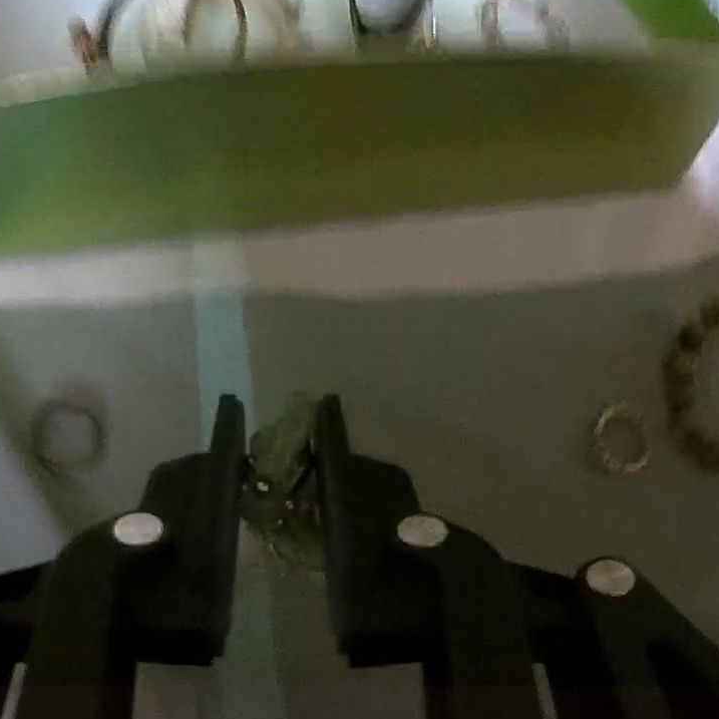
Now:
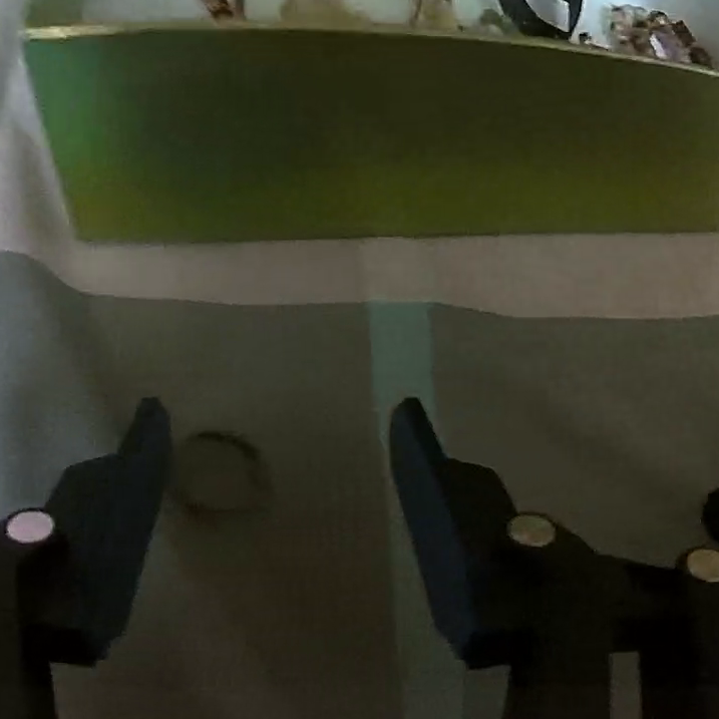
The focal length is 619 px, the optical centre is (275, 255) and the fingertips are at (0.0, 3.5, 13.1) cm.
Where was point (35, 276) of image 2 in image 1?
out of view
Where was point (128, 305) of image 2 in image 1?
[5, 310]
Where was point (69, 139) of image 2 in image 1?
out of view
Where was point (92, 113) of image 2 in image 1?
out of view
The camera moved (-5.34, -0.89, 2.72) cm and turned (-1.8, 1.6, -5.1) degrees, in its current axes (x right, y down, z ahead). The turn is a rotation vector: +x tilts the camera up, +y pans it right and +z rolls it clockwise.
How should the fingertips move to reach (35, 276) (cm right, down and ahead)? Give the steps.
In image 1: out of view, so can't triangulate
Depth by eye ≈ 14.6 cm
Right of the camera ≈ -6.0 cm
Down from the camera ≈ 0.5 cm
Offset = (right, down, depth) - fingertips = (-6.0, 0.5, 14.6) - (0.0, 3.5, 13.1) = (-6.0, -3.0, 1.5) cm
Between the fingers? no
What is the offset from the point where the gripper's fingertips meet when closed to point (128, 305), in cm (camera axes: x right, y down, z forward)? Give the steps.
In image 1: (5, 310)
Lens distortion: too large to triangulate
Depth by eye ≈ 15.2 cm
Right of the camera = (x - centre x) * depth / focal length = (128 - 275) * 15.2 / 619 = -3.6 cm
Down from the camera = (y - centre y) * depth / focal length = (305 - 255) * 15.2 / 619 = 1.2 cm
Offset = (right, down, depth) - fingertips = (-3.6, 1.2, 15.2) - (0.0, 3.5, 13.1) = (-3.6, -2.3, 2.1) cm
Between the fingers? no
